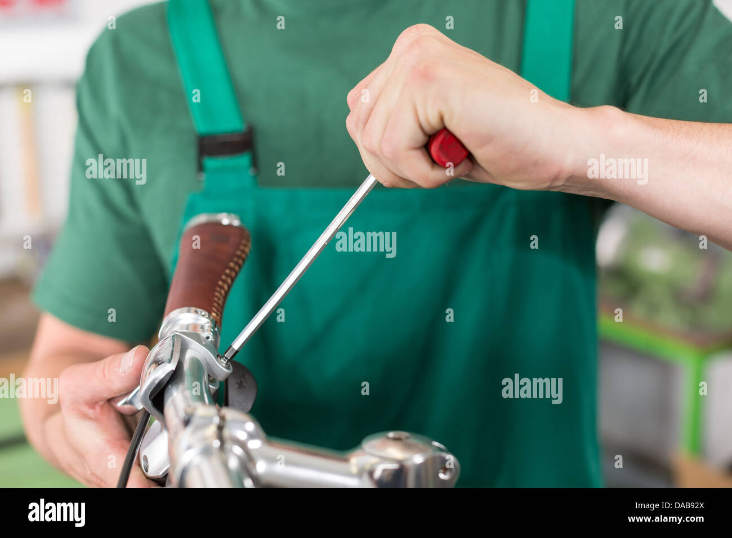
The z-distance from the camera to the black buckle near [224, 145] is 32in.
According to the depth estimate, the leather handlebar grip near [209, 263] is 27in from the camera.
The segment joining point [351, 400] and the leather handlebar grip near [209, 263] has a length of 8in.
